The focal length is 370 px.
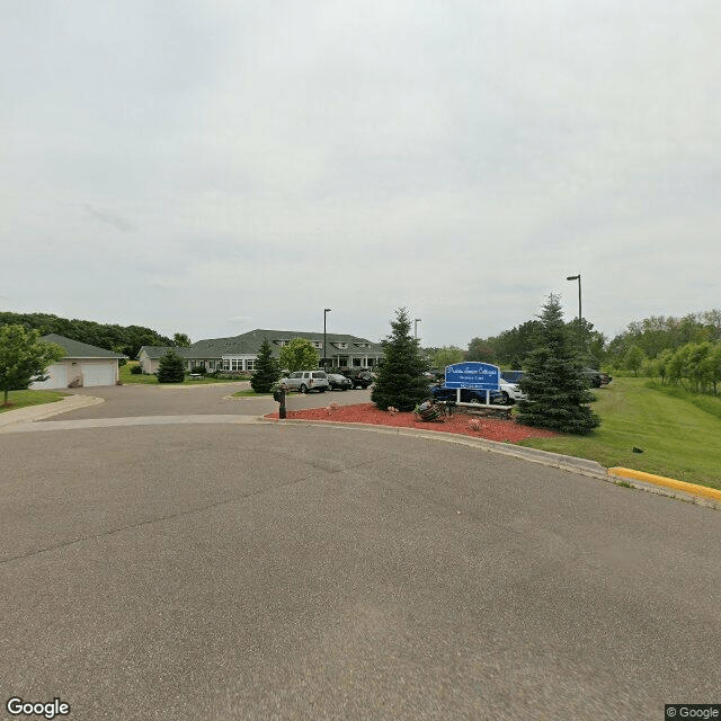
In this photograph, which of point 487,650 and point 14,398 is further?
point 14,398

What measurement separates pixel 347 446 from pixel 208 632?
273 inches

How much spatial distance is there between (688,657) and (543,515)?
8.79 ft

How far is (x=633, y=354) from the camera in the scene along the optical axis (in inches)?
2066

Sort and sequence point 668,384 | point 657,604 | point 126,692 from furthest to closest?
point 668,384 > point 657,604 > point 126,692

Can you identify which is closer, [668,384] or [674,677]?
[674,677]

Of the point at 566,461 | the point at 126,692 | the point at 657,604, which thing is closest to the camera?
the point at 126,692

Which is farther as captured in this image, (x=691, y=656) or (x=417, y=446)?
(x=417, y=446)

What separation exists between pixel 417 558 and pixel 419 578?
1.32 feet

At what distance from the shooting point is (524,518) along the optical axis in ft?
17.3

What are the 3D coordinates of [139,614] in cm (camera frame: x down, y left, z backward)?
(220, 192, -318)

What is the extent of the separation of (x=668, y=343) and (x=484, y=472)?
7592cm

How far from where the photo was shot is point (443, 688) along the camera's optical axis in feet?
8.07

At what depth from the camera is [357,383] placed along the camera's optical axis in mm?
32625

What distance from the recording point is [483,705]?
234 centimetres

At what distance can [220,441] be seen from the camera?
1070 centimetres

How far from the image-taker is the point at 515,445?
9.45 m

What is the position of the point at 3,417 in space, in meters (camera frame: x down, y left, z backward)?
(2.46, 15.39, -15.84)

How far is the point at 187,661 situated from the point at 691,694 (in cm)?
347

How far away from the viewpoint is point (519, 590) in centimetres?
355

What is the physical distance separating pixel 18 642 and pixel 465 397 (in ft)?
48.2

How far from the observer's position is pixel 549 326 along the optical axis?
39.4ft

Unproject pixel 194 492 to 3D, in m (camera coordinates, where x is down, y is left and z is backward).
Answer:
(2.26, 2.84, -6.28)
